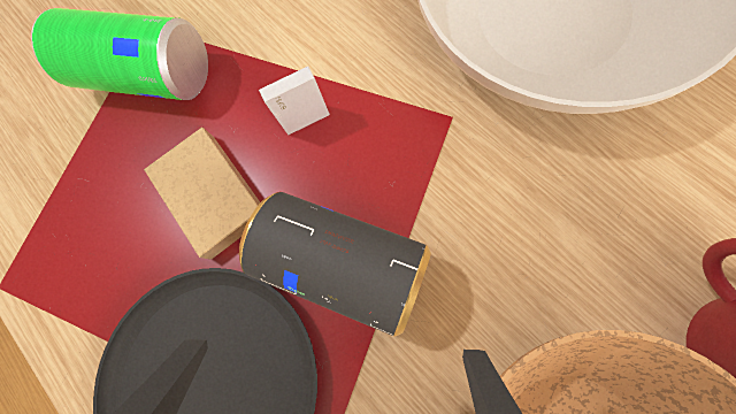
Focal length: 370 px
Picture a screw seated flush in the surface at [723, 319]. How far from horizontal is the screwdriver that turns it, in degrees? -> 5
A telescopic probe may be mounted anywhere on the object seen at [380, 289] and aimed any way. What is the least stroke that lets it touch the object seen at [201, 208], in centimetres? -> 1.4
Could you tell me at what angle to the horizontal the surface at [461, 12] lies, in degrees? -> 28
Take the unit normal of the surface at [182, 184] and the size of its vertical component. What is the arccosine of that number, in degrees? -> 0
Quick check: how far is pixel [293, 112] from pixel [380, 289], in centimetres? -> 16.3
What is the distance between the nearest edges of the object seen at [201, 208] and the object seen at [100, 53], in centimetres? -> 3.2
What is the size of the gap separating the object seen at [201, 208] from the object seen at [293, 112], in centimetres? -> 5.4
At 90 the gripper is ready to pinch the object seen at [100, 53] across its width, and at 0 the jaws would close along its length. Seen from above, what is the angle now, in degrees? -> 8
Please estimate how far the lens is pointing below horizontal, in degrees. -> 75
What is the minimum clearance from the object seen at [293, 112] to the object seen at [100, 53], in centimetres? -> 8.3
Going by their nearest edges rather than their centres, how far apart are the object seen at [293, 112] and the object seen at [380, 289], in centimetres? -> 6.4
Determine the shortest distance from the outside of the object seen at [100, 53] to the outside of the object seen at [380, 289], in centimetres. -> 13.1
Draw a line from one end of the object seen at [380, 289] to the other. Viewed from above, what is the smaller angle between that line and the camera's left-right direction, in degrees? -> 21
